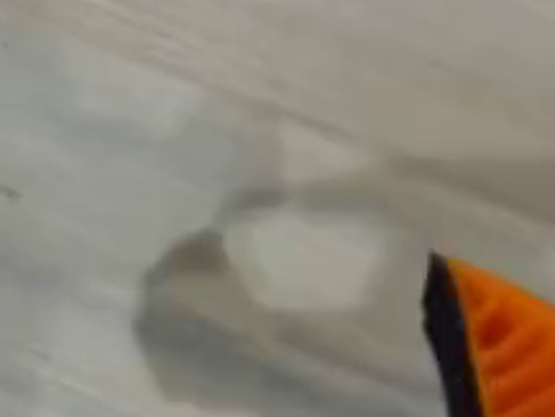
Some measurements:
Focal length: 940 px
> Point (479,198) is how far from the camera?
approx. 40.9 cm
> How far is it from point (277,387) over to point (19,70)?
approx. 18.2 cm
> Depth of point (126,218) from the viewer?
approx. 41.1 cm
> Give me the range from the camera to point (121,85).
approx. 40.9 cm
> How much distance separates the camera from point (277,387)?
approx. 41.2 cm
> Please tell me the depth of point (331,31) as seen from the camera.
approx. 40.7 cm
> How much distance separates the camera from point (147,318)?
approx. 41.2 cm
